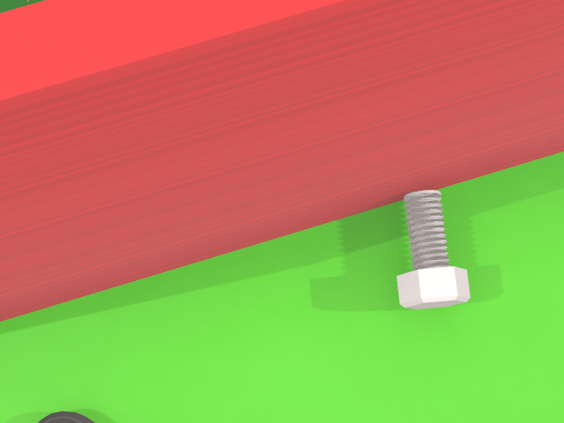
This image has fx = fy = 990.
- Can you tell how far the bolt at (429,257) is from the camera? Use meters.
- 0.300 m
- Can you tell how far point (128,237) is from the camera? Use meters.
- 0.256 m
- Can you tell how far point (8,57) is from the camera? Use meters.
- 0.150 m
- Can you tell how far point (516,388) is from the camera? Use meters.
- 0.306 m
